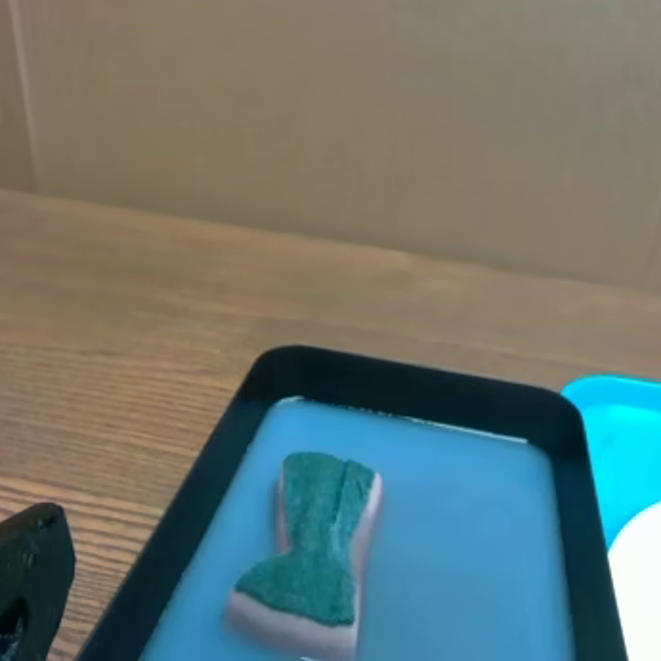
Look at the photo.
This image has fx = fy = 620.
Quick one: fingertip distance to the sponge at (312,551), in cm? 18.1
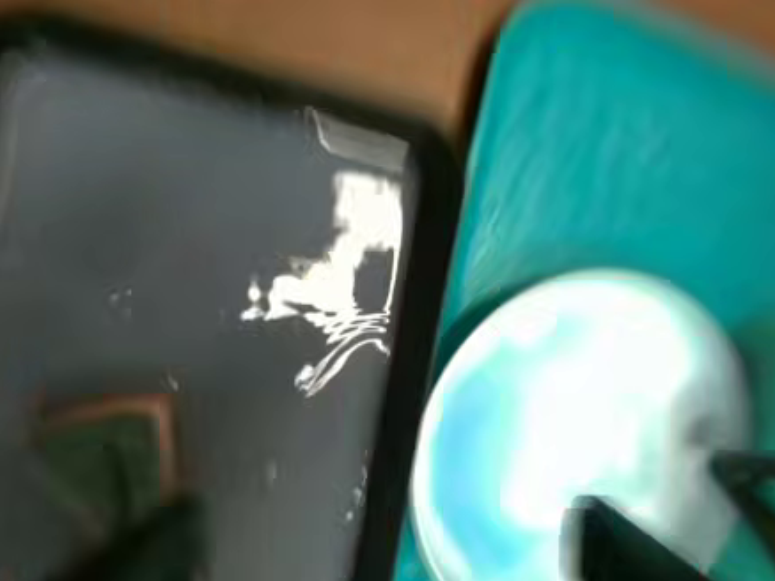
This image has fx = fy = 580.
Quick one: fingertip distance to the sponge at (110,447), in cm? 15.8
